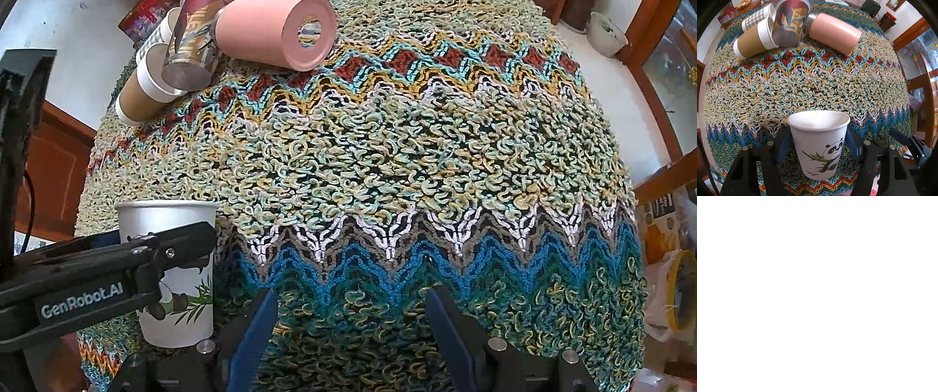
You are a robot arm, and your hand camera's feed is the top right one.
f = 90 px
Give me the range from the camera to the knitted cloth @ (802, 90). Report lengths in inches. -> Looks like 6.0 inches.
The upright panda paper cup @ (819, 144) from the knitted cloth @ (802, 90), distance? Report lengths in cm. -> Estimated: 9.9 centimeters.
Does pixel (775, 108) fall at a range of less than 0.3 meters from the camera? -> yes
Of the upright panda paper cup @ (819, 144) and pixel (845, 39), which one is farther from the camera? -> Looks like pixel (845, 39).
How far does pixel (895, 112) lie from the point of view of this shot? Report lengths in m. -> I'd estimate 0.186 meters.
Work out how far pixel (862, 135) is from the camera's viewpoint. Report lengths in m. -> Depth: 0.163 meters.
